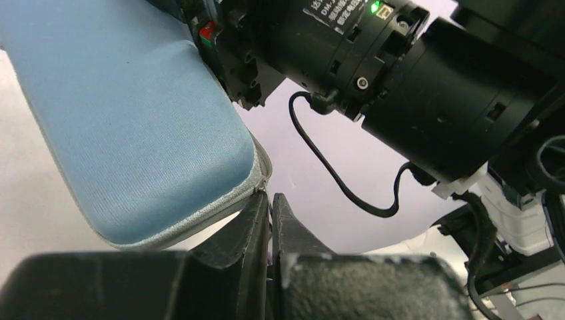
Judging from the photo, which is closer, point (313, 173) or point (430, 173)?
point (430, 173)

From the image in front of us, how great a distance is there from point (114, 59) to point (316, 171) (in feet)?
1.555

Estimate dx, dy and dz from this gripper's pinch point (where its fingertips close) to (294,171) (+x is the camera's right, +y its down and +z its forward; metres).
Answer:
(0.033, -0.001, 0.436)

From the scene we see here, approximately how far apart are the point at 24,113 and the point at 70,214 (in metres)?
0.141

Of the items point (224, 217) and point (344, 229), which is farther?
point (344, 229)

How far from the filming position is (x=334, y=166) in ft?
1.845

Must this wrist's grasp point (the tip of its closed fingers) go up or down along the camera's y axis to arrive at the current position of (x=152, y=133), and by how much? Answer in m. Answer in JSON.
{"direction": "up", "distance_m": 0.029}

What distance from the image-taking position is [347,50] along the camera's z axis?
0.368ft

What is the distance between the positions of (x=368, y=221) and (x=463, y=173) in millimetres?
484

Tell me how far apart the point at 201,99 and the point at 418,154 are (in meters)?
0.095

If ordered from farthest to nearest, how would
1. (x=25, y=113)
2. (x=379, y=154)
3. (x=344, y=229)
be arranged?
(x=344, y=229) > (x=379, y=154) > (x=25, y=113)

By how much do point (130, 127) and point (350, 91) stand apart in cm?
9.1

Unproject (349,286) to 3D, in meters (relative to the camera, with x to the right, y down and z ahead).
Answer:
(0.007, 0.013, 0.031)

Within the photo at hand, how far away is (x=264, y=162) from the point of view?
5.41 inches

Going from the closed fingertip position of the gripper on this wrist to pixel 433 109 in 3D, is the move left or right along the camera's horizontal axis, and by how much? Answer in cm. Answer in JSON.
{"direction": "right", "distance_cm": 6.1}

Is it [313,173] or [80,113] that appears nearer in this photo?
[80,113]

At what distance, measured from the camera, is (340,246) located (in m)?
0.598

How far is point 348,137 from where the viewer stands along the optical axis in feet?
1.783

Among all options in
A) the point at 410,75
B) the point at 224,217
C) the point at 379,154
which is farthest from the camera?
the point at 379,154

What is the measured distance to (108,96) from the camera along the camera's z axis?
12.1 centimetres

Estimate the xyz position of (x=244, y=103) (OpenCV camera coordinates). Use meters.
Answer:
(-0.020, -0.033, 0.161)

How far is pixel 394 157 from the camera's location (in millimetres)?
531

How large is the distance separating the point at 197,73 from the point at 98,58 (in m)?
0.043

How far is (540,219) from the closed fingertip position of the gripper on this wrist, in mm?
244

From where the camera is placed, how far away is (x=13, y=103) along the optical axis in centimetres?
33.8

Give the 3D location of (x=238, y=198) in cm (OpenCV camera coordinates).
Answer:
(-1.9, 1.6, 13.0)

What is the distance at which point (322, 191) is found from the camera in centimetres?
58.1
